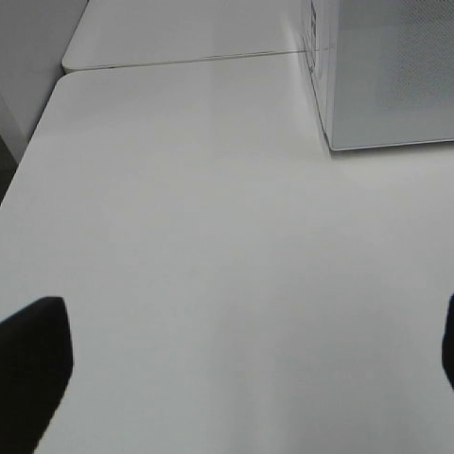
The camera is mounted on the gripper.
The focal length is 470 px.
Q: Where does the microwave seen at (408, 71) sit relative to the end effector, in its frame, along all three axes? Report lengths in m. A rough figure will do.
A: right by 0.15 / up by 0.03 / forward by 0.36
